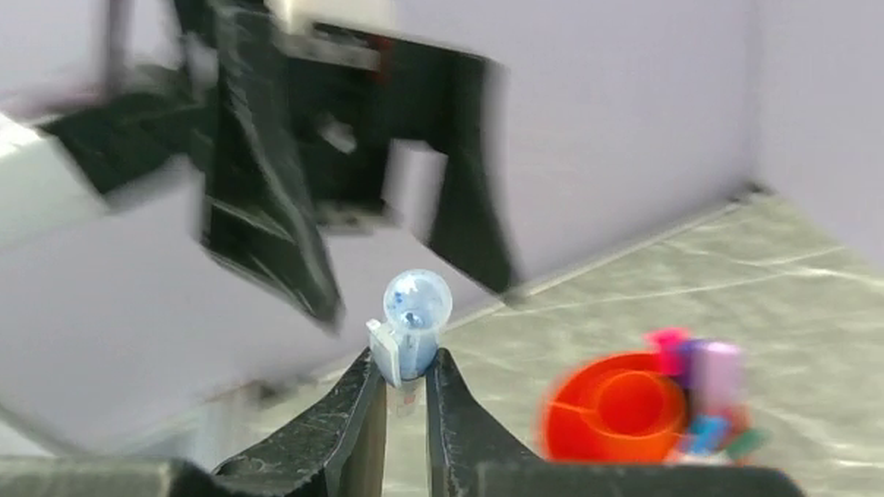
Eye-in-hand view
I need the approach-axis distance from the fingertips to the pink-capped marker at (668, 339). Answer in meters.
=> 0.178
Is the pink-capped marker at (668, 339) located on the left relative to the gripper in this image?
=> no
